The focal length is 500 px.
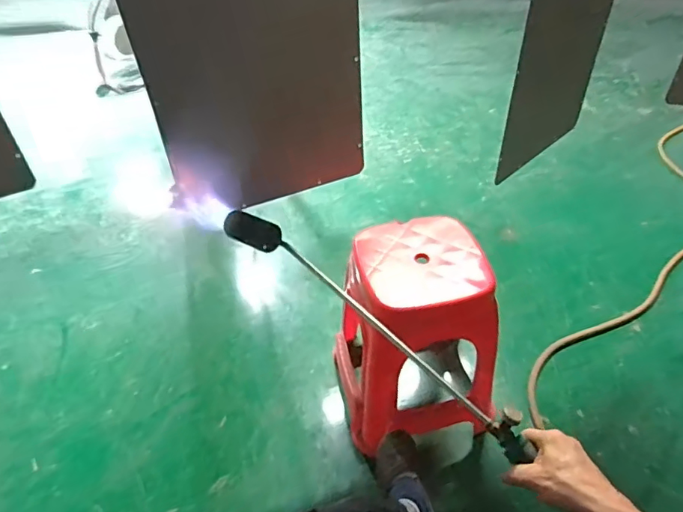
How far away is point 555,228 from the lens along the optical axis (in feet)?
5.818

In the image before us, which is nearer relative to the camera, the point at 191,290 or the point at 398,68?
the point at 191,290

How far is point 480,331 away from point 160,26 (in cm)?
81.1

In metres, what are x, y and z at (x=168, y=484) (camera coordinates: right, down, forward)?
(-0.393, 0.523, 1.160)

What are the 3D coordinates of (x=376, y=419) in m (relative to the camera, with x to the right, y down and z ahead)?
(0.082, 0.381, 1.154)

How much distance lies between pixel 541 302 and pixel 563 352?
0.591ft

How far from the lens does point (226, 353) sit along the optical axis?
140.5cm

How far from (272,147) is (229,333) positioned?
0.688 meters

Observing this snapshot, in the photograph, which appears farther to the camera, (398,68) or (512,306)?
(398,68)

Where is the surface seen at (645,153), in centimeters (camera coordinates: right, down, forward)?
(133.4, -44.9, 210.8)

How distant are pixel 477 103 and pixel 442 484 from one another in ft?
6.034

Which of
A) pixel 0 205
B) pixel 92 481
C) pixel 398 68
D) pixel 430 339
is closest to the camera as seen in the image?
pixel 430 339

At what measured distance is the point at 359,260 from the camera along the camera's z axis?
1.049 meters

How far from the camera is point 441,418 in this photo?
3.580 feet

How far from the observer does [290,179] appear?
100.7 centimetres

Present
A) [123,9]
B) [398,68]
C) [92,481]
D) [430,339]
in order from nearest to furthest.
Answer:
1. [123,9]
2. [430,339]
3. [92,481]
4. [398,68]

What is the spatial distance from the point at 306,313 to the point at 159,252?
617 mm

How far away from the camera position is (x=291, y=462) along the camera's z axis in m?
1.168

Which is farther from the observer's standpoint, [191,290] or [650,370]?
[191,290]

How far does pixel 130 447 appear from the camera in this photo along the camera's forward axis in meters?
1.223

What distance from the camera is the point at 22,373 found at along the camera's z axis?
145.6 cm

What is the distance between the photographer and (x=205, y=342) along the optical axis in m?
1.448

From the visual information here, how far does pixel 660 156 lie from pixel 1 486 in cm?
253.4
